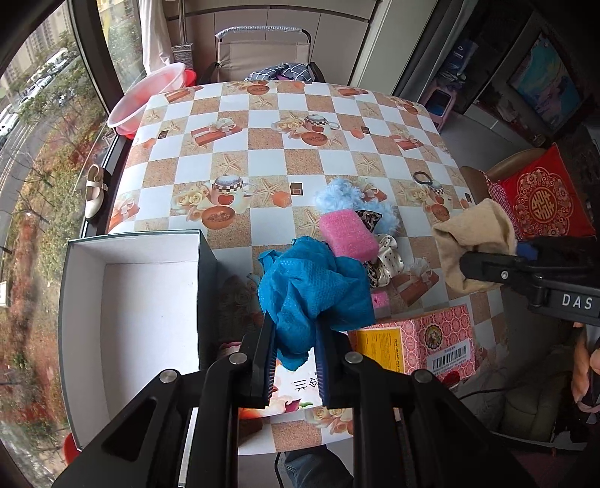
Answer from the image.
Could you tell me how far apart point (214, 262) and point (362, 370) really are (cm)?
25.8 cm
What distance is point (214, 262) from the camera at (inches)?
11.5 in
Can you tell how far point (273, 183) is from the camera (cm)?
36.7 cm
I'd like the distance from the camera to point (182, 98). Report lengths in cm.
40.8 cm
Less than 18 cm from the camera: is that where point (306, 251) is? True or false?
True
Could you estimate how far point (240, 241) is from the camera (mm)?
328 mm
